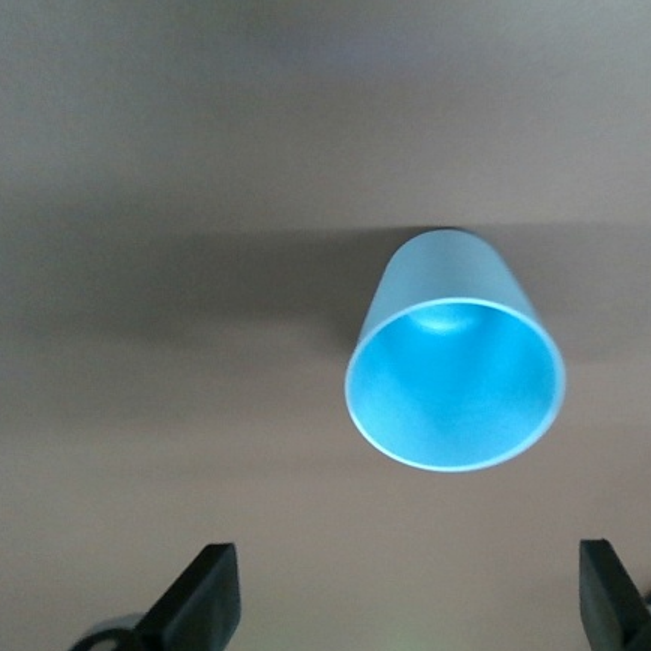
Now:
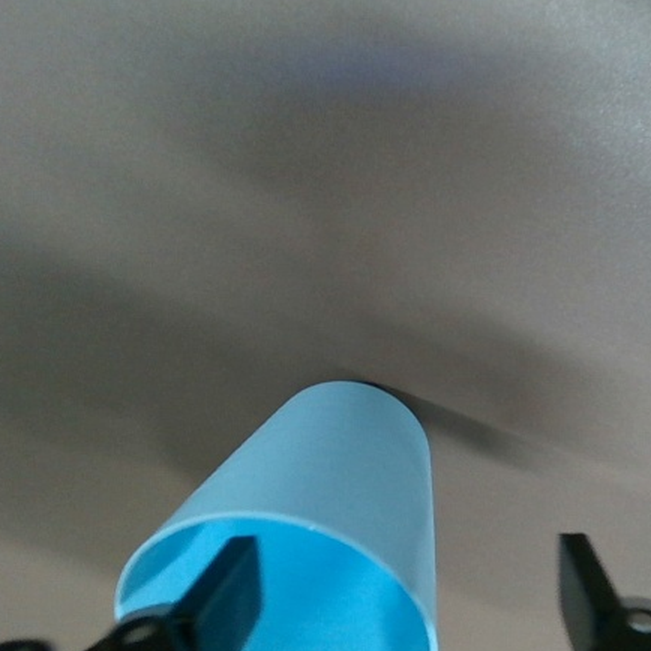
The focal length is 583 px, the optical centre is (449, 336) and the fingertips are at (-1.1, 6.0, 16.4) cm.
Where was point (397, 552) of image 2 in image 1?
[511, 300]
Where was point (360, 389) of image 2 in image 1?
[436, 232]
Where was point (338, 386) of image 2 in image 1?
[418, 239]
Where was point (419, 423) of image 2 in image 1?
[484, 241]
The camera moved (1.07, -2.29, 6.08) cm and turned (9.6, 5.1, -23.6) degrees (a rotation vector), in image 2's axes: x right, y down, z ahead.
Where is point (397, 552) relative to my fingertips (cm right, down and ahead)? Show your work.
In image 1: (511, 300)
Lens distortion: small
Corrected for the turn = (511, 300) rotated by (-9.6, -5.1, 23.6) degrees = (450, 413)
Disparity in y = 413 − 552 = -139 px
Pixels from centre = 413 − 336 = 77 px
Depth = (focal length × move down − pixels from centre × move ahead) ÷ disparity = (583 × (-2.29) − 77 × 6.08) ÷ (-139) = (-1335.07 − 468.16) ÷ (-139) = -1803.23 ÷ (-139) = 13.0 cm
Right of the camera = (x − centre x) × depth ÷ focal length = (397 − 449) × 13.0 ÷ 583 = -1.2 cm
Down from the camera = (y − centre y) × depth ÷ focal length = (552 − 336) × 13.0 ÷ 583 = 4.8 cm
From the fingertips = (right, down, depth) − fingertips = (-1.2, 4.8, 13.0) − (-1.1, 6.0, 16.4) = (-0.1, -1.2, -3.4) cm
Between the fingers? maybe
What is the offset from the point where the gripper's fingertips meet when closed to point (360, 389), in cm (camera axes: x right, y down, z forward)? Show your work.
In image 1: (436, 232)
Lens distortion: small
Corrected for the turn = (436, 232) rotated by (-9.6, -5.1, 23.6) degrees = (408, 321)
Disparity in y = 321 − 389 = -68 px
Pixels from centre = 321 − 336 = -15 px
Depth = (focal length × move down − pixels from centre × move ahead) ÷ disparity = (583 × (-2.29) − (-15) × 6.08) ÷ (-68) = (-1335.07 − (-91.2)) ÷ (-68) = -1243.87 ÷ (-68) = 18.3 cm
Right of the camera = (x − centre x) × depth ÷ focal length = (360 − 449) × 18.3 ÷ 583 = -2.8 cm
Down from the camera = (y − centre y) × depth ÷ focal length = (389 − 336) × 18.3 ÷ 583 = 1.7 cm
From the fingertips = (right, down, depth) − fingertips = (-2.8, 1.7, 18.3) − (-1.1, 6.0, 16.4) = (-1.7, -4.3, 1.9) cm
Between the fingers? no
